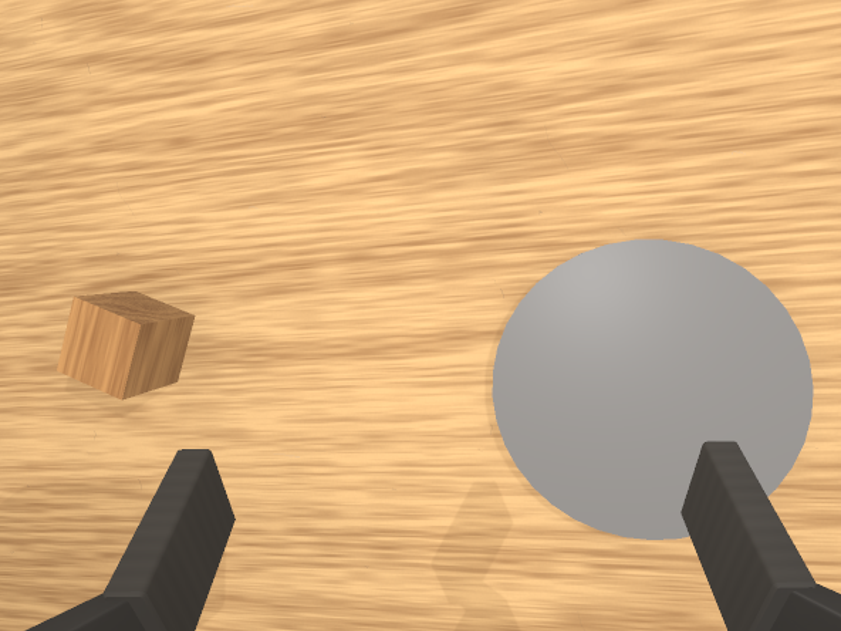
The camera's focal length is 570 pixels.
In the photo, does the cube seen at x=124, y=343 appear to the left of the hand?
Yes.
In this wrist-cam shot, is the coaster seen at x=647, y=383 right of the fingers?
Yes.
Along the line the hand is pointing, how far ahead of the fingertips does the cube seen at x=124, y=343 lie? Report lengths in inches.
2.9 in.
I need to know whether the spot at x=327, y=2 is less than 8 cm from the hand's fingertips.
No.
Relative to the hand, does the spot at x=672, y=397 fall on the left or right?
Right.
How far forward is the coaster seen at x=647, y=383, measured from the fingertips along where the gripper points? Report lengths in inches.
2.2 in.
